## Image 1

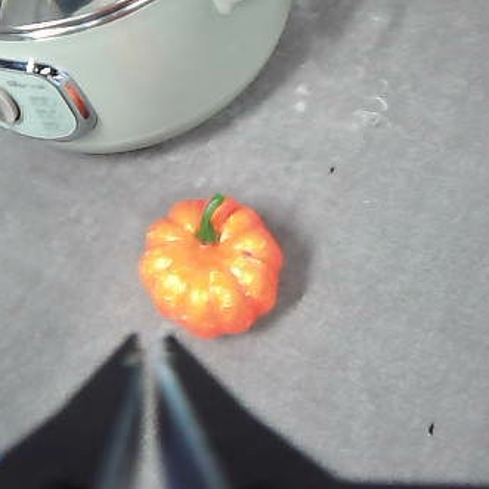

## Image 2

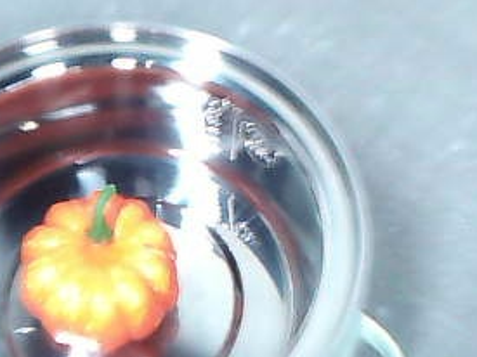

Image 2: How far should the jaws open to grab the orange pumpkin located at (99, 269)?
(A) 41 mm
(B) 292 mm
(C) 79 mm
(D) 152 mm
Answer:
C
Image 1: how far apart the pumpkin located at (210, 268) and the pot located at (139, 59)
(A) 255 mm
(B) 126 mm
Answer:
B
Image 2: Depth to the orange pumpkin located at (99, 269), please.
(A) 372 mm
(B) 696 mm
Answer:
A
